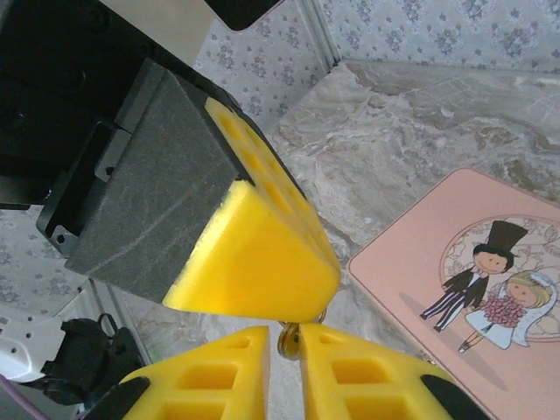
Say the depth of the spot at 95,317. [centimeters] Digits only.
63.3
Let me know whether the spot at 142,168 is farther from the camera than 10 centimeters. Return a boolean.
False
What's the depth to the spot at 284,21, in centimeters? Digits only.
78.0
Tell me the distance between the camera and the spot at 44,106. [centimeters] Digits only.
8.4
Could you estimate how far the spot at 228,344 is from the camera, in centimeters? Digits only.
7.9
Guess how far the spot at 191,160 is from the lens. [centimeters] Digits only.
7.8
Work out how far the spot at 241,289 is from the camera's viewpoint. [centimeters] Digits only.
8.1
